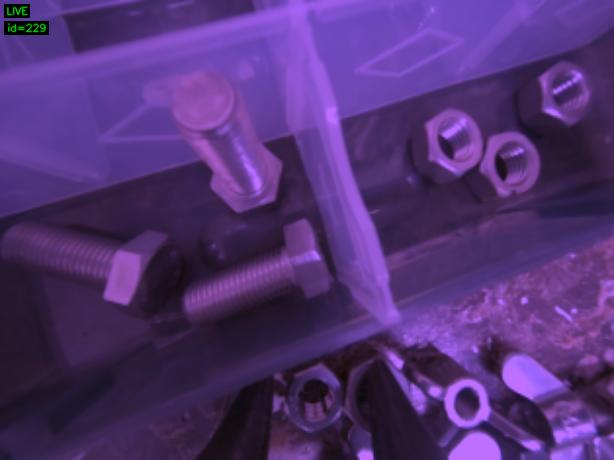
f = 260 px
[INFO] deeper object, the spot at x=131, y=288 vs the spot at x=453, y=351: The spot at x=453, y=351
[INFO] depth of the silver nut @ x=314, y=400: 101 millimetres
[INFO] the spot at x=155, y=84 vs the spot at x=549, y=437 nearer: The spot at x=155, y=84
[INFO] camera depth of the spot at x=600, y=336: 114 millimetres
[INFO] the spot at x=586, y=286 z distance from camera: 115 millimetres
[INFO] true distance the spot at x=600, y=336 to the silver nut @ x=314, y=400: 136 millimetres
